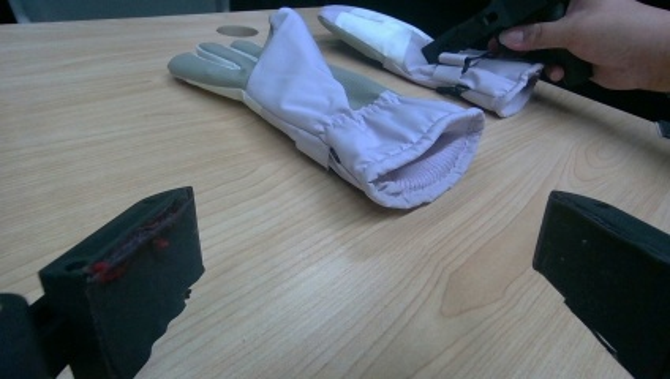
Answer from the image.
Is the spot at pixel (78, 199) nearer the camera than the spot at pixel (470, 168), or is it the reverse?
the spot at pixel (78, 199)
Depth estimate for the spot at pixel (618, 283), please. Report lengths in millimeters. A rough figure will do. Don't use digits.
sixty-seven millimetres
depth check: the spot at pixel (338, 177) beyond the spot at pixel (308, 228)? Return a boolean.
true
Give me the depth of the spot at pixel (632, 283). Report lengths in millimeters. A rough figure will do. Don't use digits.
sixty-four millimetres
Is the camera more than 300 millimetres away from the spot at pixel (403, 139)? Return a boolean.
false
